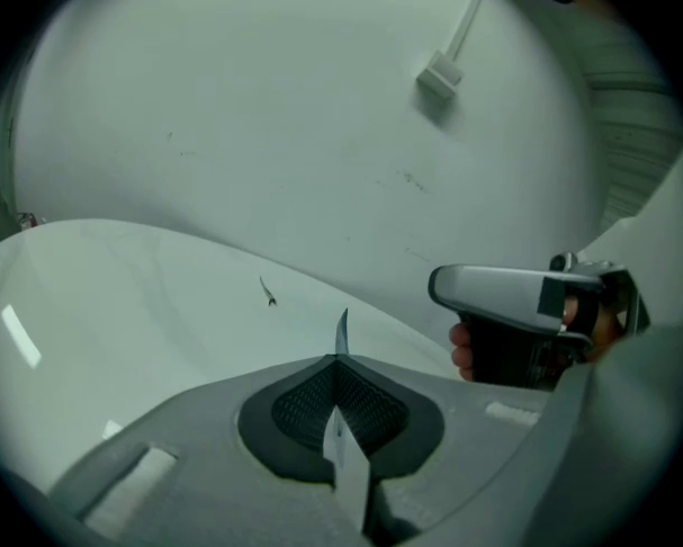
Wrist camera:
Judging by eye, point [341, 280] is 46.9 cm from the camera.
In this image, the depth of point [472, 276] is roughly 8.7 cm.
The estimated depth of point [313, 207] from the camera is 36.8 cm.
Point [222, 250] appears at a camera distance of 34.7 cm.
Between point [276, 129] and point [273, 245], the one more in the foreground is point [276, 129].
